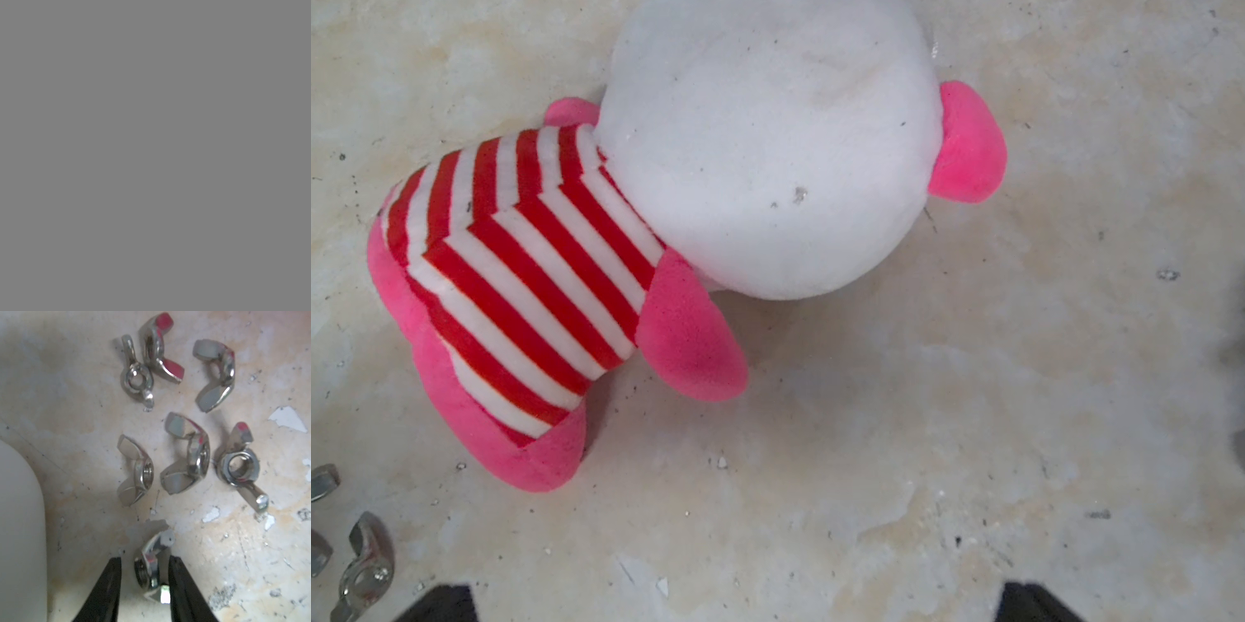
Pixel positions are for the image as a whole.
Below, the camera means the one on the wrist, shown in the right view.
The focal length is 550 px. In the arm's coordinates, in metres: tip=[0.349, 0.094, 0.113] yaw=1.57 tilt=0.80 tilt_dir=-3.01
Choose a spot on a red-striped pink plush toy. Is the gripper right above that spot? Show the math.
Red-striped pink plush toy: pixel (759, 144)
Going straight down, the gripper lands at: (758, 561)
Error right in the picture ≈ 0.007 m
Error up in the picture ≈ 0.102 m
Picture right, in the arm's axes = (cos(yaw), sin(yaw)) = (cos(1.57), sin(1.57)) = (0.001, 1.000)
Picture up, in the arm's axes = (-sin(yaw), cos(yaw)) = (-1.000, 0.001)
Move = error right · picture right + error up · picture up = 0.007 · (0.001, 1.000) + 0.102 · (-1.000, 0.001) = (-0.102, 0.007) m
Target = tip + move = (0.349, 0.094) + (-0.102, 0.007) = (0.247, 0.101) m
Distance to move = √((-0.102)² + 0.007²) = 0.102 m
Lined up (within 0.02 m)? 0.102 ≥ 0.02, so no
